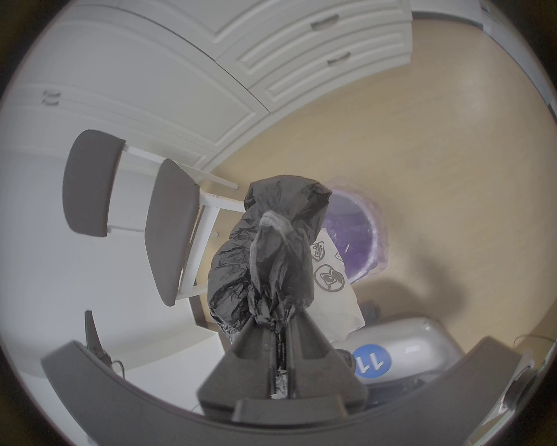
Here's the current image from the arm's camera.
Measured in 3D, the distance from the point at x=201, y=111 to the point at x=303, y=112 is 488 millimetres.
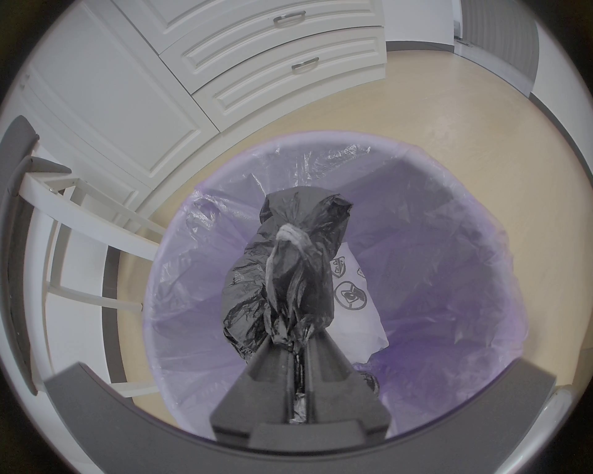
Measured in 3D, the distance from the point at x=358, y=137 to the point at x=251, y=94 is 603 millimetres.
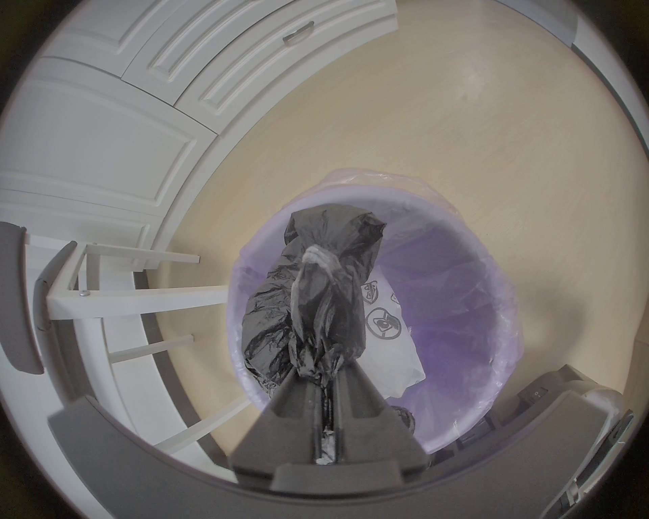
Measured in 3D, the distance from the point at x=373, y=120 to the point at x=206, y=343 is 874 millimetres.
